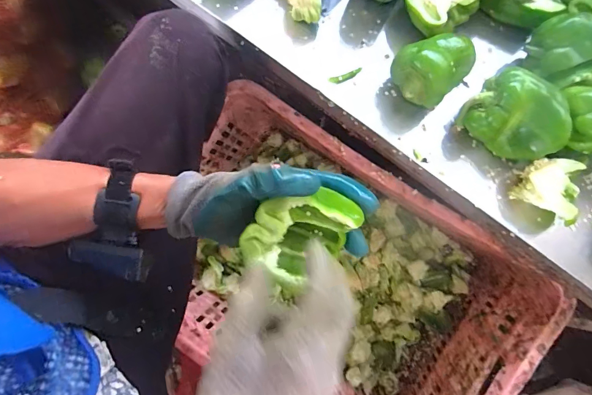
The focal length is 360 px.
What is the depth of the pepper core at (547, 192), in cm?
39.6
